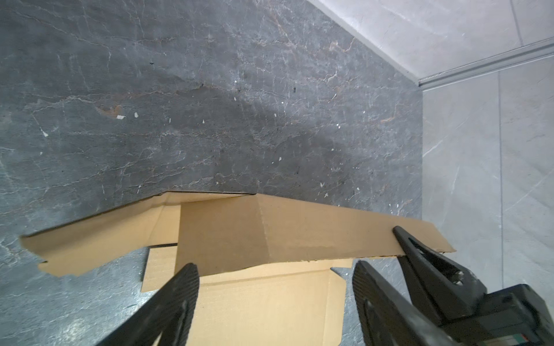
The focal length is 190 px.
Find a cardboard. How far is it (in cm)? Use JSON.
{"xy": [278, 221], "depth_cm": 12.8}
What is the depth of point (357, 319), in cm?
44.4
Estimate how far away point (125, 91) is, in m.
0.21
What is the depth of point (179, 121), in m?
0.24
